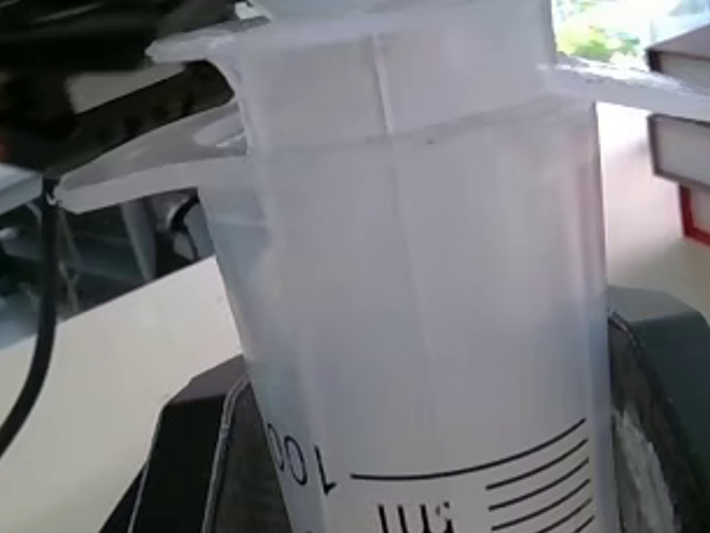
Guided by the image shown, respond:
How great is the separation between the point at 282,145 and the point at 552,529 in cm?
4.1

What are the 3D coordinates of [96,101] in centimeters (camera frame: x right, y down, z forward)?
(-3.6, -2.3, 13.1)

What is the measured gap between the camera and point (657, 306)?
0.085 m

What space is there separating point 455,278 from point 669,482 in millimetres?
22

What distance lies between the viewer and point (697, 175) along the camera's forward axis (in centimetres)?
48.5

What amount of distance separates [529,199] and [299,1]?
0.079ft

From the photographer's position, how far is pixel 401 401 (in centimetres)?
7.5

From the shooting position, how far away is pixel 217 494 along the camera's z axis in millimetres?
72

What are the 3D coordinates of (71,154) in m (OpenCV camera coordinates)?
(-0.043, -0.017, 0.139)

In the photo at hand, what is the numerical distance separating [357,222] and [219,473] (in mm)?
23

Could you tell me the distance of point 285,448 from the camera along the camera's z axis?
83 mm

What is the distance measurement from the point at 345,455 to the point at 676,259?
45.1cm

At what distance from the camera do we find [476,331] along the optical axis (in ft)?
0.243

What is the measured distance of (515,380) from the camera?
76 mm

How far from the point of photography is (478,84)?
2.83 inches

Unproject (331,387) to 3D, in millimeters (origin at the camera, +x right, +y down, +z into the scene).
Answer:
(-2, 10, 77)

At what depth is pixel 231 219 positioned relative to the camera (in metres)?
0.079
